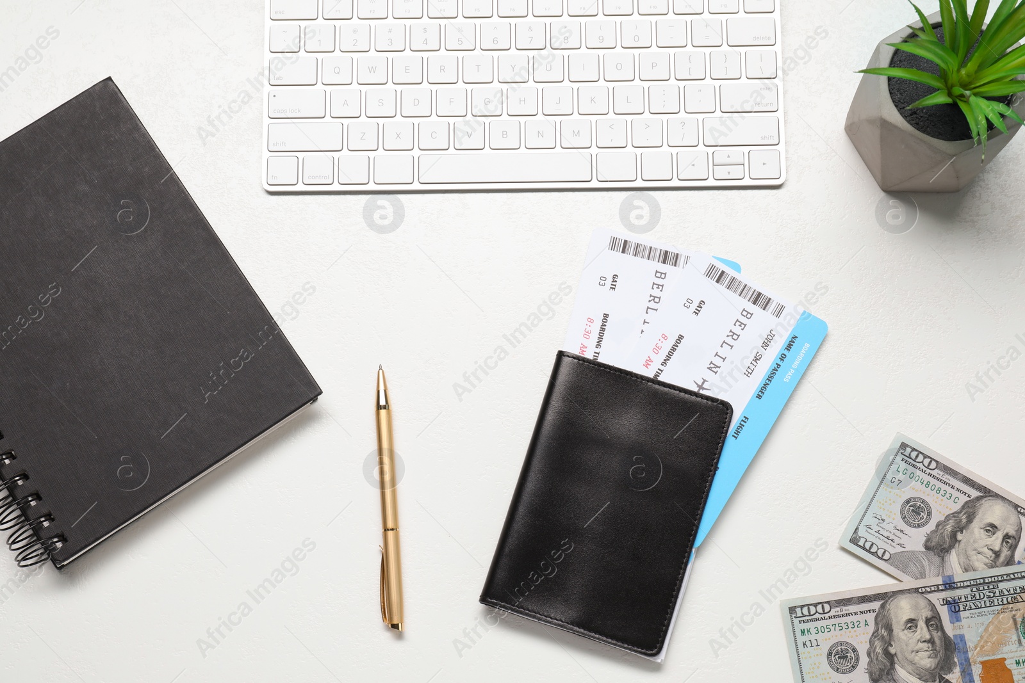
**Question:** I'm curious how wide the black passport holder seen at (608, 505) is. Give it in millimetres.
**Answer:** 98 millimetres wide.

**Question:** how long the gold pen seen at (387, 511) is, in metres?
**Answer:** around 0.141 metres

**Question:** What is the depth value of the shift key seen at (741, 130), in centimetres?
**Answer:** Maybe 51.5 centimetres.

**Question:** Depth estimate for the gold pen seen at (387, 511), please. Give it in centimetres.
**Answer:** Close to 49.6 centimetres.

